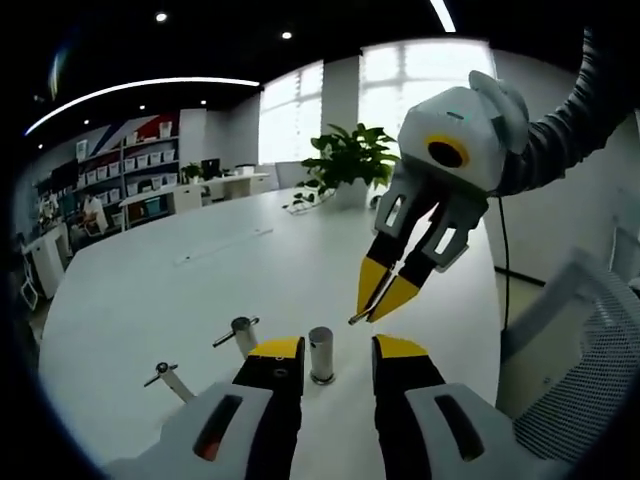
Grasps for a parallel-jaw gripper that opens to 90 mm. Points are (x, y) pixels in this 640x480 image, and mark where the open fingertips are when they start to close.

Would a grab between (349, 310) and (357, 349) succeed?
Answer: No

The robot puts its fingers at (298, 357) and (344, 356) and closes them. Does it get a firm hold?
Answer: Yes

